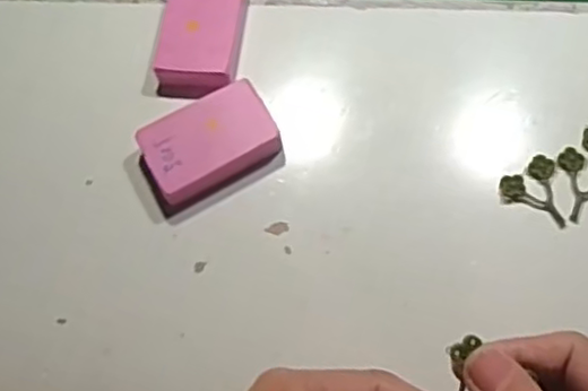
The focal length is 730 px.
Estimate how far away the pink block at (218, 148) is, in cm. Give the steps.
Endpoints: (146, 177), (269, 111)
Physical span ≈ 7.7 cm
Span in pixels = √((269 − 146)² + (177 − 111)²) = 140 px
Distance from the camera = focal length × physical span ÷ span in pixels = 730 × 7.7 ÷ 140 = 40.1 cm
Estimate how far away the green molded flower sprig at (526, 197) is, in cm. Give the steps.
Endpoints: (555, 160), (555, 224)
Physical span ≈ 3.5 cm
Span in pixels = 224 − 160 = 64 px
Distance from the camera = focal length × physical span ÷ span in pixels = 730 × 3.5 ÷ 64 = 39.9 cm
